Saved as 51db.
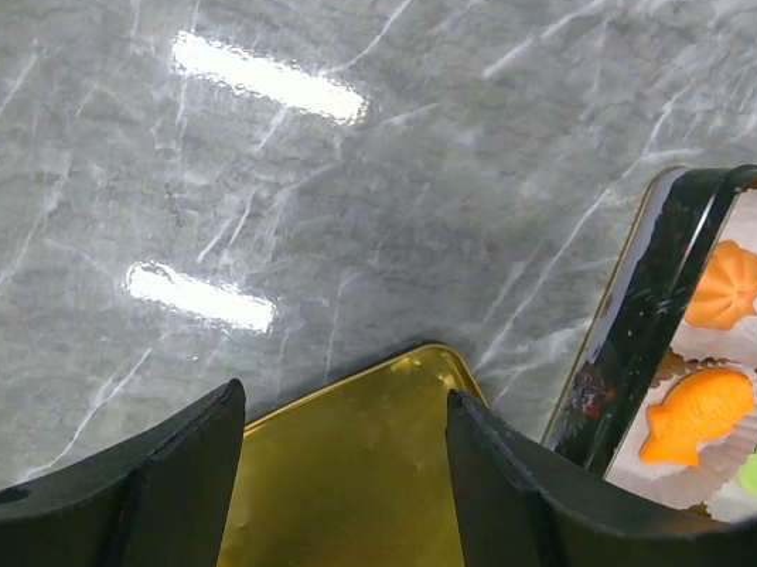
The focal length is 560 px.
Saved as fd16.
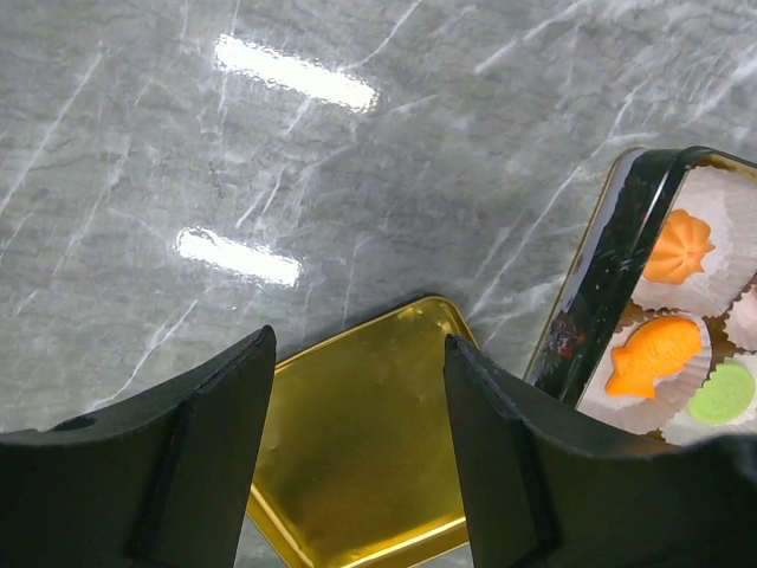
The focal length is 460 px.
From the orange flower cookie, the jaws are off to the left as seen in the photo.
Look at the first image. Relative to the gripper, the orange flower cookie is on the right.
